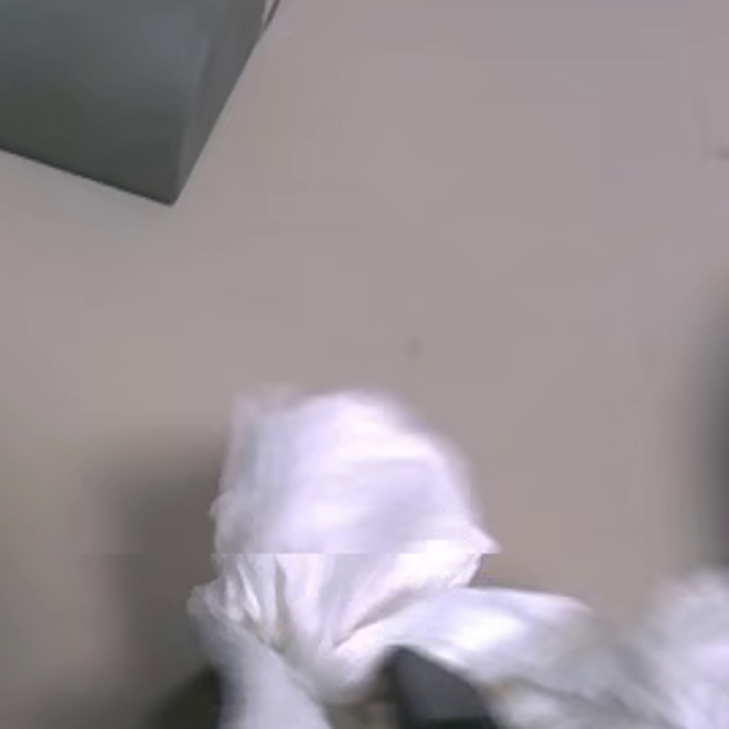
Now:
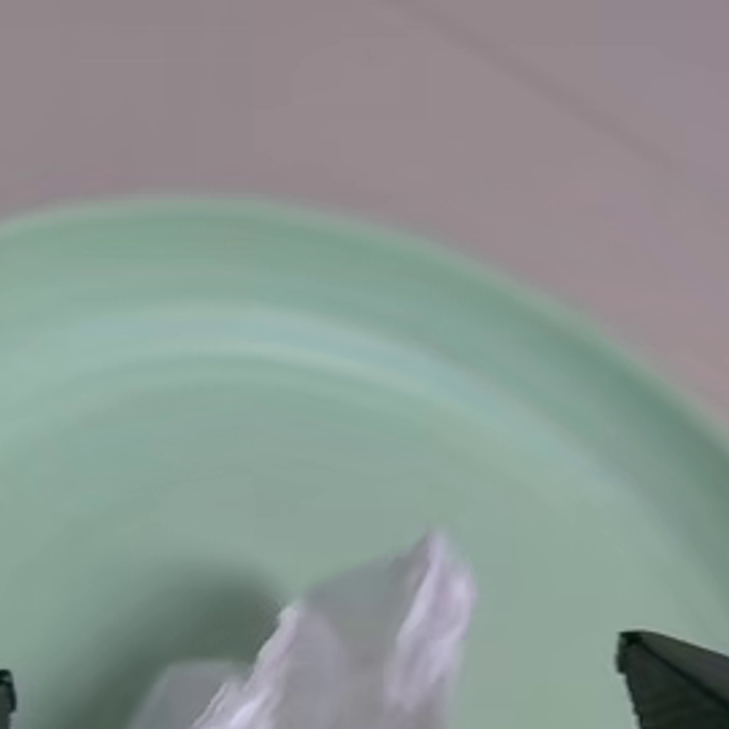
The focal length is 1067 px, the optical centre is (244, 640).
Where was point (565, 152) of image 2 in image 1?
out of view
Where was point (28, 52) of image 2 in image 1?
out of view
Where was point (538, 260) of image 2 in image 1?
out of view
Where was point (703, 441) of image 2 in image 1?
out of view
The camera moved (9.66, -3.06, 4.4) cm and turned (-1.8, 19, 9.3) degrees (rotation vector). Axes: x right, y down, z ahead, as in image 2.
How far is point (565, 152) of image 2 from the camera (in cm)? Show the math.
In image 1: out of view, so can't triangulate
Depth by eye ≈ 32.2 cm
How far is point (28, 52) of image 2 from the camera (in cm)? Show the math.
In image 1: out of view, so can't triangulate
Depth by eye ≈ 24.5 cm
